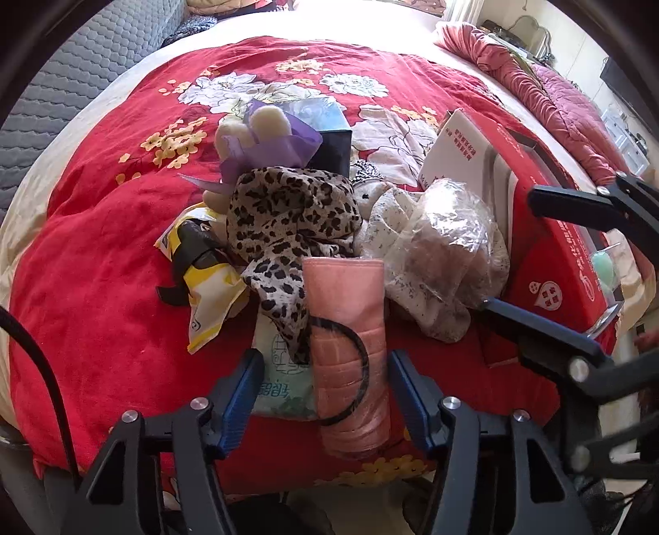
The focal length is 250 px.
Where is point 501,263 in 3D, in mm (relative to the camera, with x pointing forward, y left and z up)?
(120, -100, 14)

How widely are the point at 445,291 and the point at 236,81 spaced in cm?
43.0

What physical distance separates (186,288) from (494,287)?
0.180 m

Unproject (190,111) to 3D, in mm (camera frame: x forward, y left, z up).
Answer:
(238, 181, 234)

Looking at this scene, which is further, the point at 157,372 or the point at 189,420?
the point at 157,372

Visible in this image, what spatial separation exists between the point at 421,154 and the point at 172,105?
0.355 m

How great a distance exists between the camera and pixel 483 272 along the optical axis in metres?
0.110

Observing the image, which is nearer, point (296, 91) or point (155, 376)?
point (155, 376)

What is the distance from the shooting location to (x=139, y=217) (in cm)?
16.5

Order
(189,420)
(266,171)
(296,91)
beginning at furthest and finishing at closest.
(296,91), (266,171), (189,420)

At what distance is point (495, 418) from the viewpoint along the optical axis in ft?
0.212

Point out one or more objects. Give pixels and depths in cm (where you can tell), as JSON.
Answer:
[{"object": "pale green wipes pack", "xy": [283, 383], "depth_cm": 11.2}, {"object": "rolled pink towel", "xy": [350, 350], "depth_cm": 9.9}, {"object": "speckled white cloth", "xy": [391, 231], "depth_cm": 13.4}, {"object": "red floral blanket", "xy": [102, 268]}, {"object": "black hair band", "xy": [350, 371]}]

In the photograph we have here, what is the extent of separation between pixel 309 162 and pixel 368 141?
4.49 inches

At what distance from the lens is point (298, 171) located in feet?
0.399

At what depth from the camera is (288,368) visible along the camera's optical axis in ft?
0.374

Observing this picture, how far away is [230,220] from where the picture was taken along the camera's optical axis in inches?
4.70

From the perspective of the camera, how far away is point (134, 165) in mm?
196

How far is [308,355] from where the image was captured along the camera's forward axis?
10.8 cm
